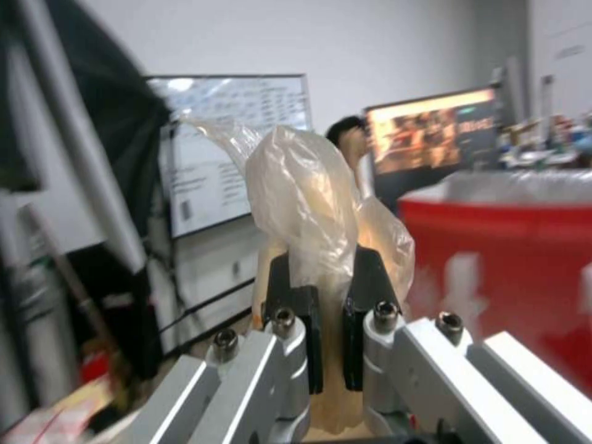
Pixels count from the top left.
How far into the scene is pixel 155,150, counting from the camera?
42.1 in or so.
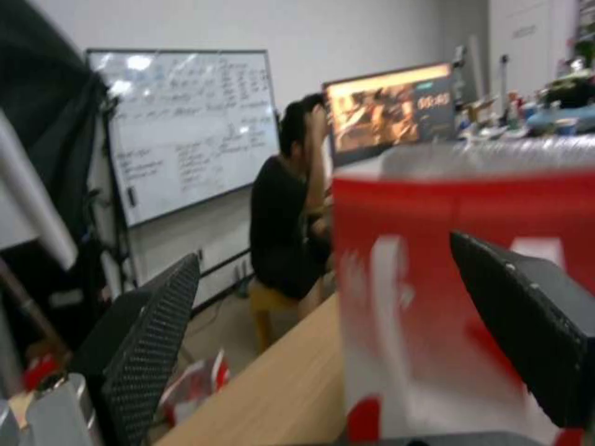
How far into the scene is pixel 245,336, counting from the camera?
89.7 in or so.
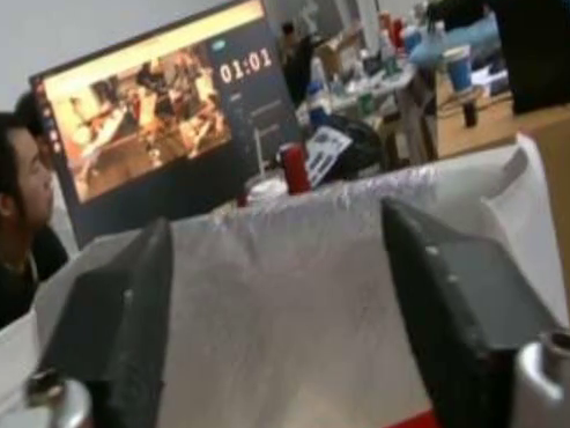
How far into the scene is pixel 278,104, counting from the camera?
56.6 in or so.
